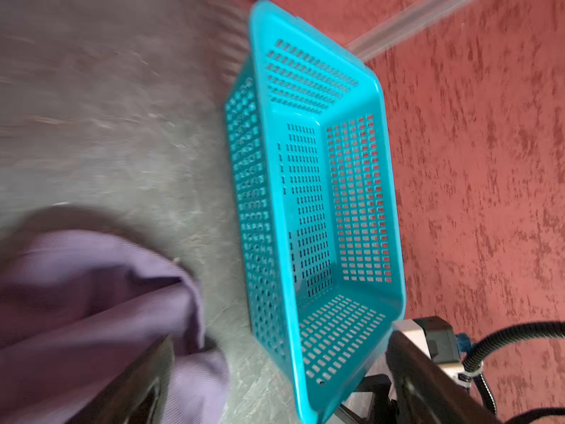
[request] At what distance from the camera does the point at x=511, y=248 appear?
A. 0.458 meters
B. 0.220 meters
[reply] A. 0.458 meters
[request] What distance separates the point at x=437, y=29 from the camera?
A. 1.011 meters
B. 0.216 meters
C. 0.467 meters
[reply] C. 0.467 meters
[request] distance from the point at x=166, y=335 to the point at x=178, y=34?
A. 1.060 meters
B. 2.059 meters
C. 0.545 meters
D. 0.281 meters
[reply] D. 0.281 meters
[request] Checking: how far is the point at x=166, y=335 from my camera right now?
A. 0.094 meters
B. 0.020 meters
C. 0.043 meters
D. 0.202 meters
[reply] D. 0.202 meters
